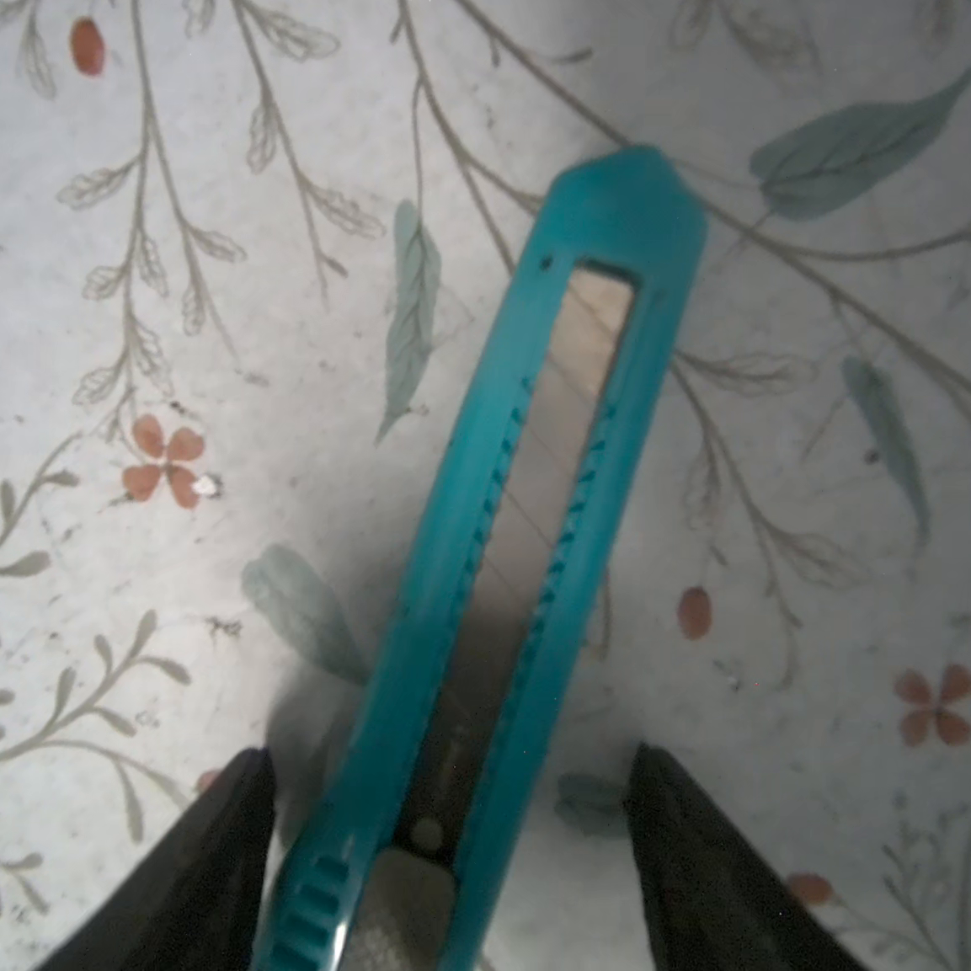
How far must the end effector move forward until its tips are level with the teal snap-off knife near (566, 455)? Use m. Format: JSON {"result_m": 0.018}
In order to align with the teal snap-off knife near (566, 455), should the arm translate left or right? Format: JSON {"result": "right"}
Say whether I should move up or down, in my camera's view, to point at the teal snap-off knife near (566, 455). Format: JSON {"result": "up"}
